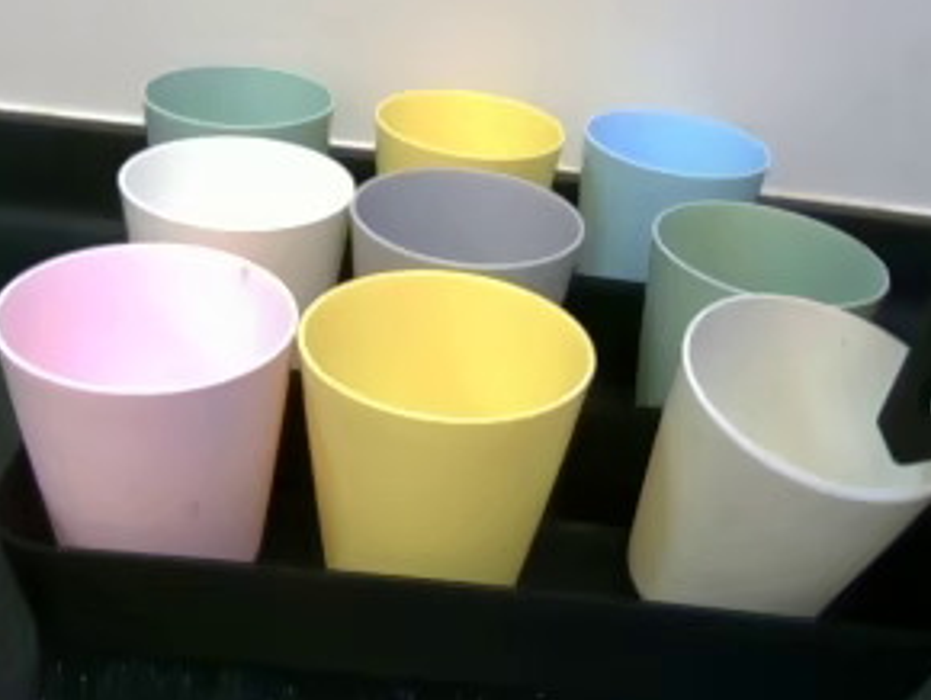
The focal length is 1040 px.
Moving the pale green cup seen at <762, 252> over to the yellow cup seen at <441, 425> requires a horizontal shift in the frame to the left.
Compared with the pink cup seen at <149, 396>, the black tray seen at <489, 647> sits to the right in the photo.
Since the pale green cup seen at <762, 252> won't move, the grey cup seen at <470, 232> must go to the right in the image to meet it.
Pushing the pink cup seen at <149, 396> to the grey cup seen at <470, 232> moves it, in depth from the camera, farther
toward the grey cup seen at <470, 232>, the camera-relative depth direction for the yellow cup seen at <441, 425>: farther
